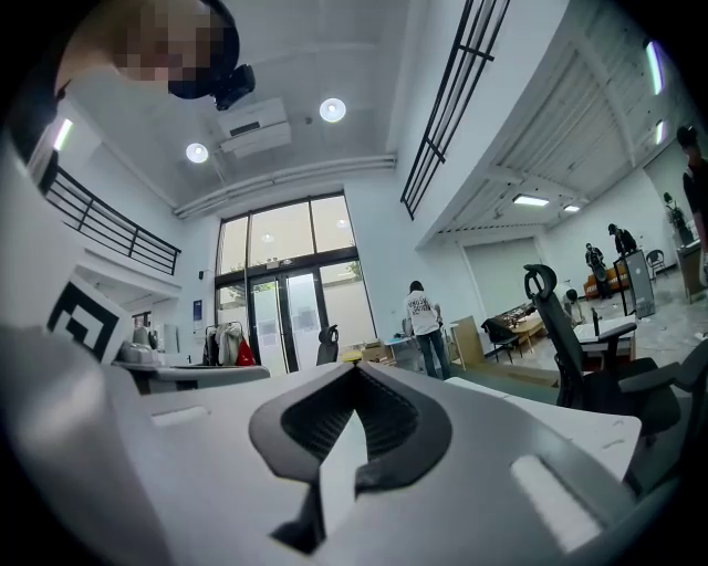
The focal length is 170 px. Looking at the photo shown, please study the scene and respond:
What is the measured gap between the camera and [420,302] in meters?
2.286

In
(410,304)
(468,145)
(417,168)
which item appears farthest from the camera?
(417,168)

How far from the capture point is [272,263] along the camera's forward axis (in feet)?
11.302

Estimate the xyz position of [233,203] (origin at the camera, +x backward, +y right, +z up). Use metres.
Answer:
(-3.531, -3.143, 2.008)

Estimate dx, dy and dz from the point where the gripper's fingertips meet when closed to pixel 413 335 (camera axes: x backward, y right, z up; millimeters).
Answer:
(-2229, 859, -749)

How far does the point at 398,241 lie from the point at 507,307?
9.678 feet

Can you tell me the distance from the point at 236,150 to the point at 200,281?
309.5cm

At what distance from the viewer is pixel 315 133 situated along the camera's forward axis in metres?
3.093

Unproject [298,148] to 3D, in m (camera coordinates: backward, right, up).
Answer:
(-3.363, -1.417, 3.284)

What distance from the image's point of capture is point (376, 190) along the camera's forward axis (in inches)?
149.64

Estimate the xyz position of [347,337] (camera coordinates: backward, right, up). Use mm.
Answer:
(-3180, -150, -1108)

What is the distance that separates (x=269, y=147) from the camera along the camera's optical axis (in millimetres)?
2912

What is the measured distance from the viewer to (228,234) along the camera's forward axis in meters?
3.792

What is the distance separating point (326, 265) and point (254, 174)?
3151 mm

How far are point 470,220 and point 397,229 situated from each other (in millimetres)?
1587

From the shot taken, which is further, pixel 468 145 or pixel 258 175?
pixel 258 175

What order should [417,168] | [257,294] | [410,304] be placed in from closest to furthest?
[410,304] < [417,168] < [257,294]

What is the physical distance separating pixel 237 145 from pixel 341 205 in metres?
2.831

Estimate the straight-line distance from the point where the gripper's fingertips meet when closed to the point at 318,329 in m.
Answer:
3.302

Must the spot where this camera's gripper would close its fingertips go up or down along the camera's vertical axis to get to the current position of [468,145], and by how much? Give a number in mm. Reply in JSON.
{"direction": "up", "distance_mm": 1545}

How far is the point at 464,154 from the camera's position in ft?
4.678

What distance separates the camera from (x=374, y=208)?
3.679 m

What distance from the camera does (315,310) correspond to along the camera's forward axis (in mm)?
3303

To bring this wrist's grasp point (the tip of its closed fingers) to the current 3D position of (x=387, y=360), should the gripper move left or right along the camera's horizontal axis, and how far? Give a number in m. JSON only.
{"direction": "right", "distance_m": 0.485}

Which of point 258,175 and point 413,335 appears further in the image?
point 258,175

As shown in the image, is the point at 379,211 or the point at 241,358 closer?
the point at 241,358

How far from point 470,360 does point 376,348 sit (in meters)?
1.865
